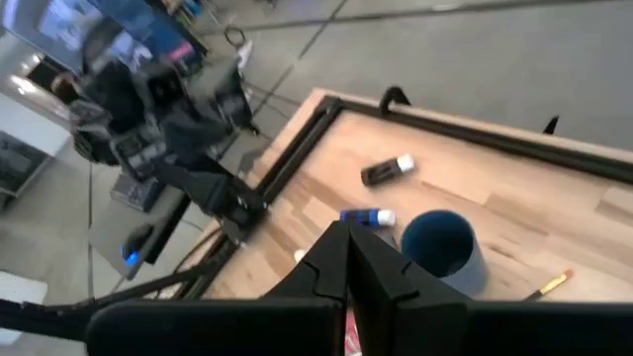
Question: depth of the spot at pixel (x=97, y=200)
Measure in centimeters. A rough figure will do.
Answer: 432 centimeters

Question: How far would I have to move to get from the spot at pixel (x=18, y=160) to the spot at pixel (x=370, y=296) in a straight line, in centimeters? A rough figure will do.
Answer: 661 centimeters

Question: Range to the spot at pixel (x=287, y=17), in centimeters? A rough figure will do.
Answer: 390 centimeters

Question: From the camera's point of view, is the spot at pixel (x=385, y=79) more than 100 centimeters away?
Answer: yep

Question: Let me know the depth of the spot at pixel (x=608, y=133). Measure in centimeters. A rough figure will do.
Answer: 119 centimeters

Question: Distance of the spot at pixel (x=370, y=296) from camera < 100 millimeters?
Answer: yep

